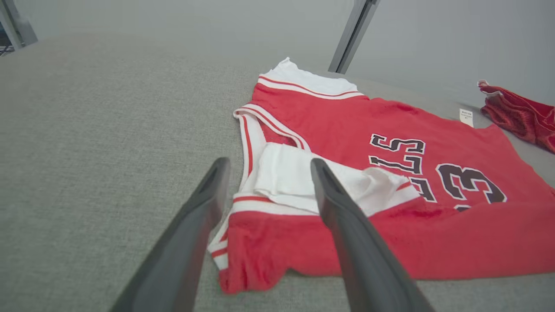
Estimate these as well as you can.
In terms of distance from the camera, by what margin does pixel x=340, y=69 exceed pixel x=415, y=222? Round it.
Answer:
57cm
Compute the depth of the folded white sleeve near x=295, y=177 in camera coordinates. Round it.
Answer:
17cm
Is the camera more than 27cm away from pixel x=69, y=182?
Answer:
no
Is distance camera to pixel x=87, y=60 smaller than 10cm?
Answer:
no
